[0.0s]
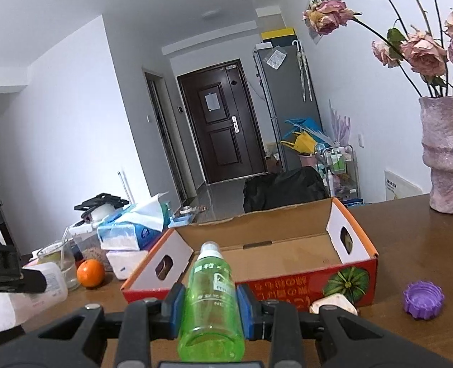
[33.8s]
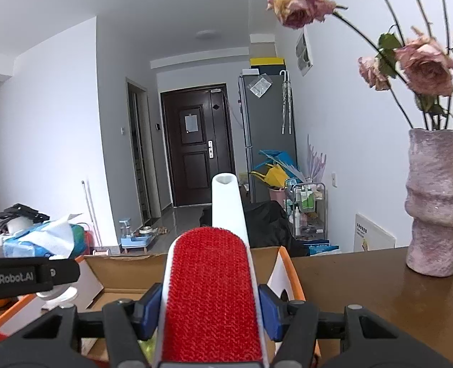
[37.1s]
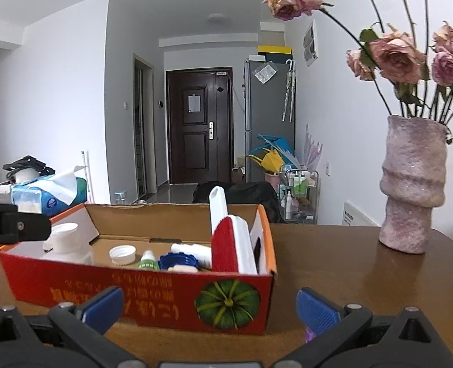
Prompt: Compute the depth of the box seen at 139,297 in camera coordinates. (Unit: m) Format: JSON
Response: {"estimate_m": 0.22}

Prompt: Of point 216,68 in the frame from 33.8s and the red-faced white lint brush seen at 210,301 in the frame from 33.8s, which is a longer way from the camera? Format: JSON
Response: {"estimate": "point 216,68 in the frame from 33.8s"}

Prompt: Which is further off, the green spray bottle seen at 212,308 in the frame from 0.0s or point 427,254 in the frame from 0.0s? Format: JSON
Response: {"estimate": "point 427,254 in the frame from 0.0s"}

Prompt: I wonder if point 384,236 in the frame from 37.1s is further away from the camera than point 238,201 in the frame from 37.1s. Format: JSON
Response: {"estimate": false}

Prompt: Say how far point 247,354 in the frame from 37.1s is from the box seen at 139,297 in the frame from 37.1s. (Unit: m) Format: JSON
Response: {"estimate_m": 0.11}

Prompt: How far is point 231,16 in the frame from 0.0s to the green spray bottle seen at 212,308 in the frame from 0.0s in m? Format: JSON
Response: {"estimate_m": 4.31}

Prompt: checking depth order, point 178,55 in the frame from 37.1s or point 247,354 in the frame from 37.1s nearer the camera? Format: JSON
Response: {"estimate": "point 247,354 in the frame from 37.1s"}

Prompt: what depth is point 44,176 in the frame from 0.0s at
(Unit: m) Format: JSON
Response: {"estimate_m": 2.85}

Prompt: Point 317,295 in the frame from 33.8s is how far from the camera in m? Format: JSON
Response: {"estimate_m": 0.34}

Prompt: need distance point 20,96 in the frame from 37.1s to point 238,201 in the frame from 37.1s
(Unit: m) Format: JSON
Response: {"estimate_m": 2.98}

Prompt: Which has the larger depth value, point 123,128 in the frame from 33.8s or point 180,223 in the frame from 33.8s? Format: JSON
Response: {"estimate": "point 180,223 in the frame from 33.8s"}

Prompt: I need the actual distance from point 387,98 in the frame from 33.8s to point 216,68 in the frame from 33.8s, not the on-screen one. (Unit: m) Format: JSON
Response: {"estimate_m": 3.88}

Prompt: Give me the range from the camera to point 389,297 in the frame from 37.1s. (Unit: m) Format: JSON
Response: {"estimate_m": 0.27}

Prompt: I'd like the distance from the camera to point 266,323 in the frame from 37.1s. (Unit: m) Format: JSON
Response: {"estimate_m": 0.22}

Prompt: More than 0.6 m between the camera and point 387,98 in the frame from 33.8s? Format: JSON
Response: {"estimate": true}

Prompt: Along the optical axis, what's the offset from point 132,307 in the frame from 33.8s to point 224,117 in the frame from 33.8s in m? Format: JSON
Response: {"estimate_m": 4.40}

